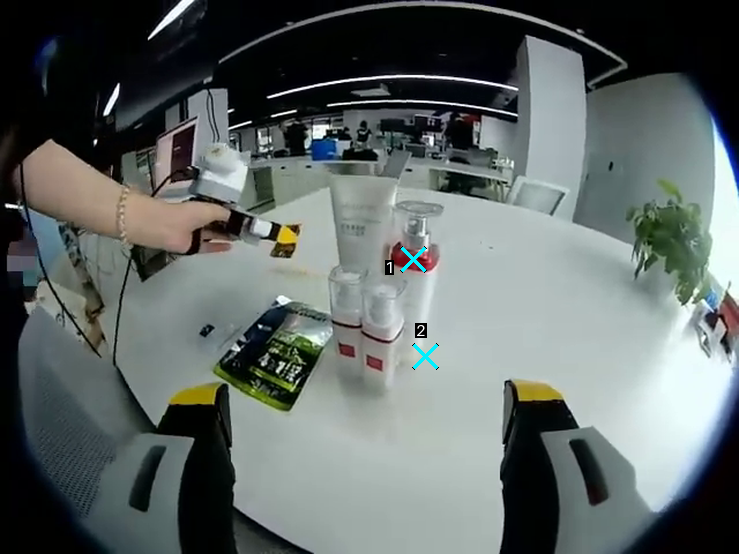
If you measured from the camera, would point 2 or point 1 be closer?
point 1
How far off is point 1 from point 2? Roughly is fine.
5 inches
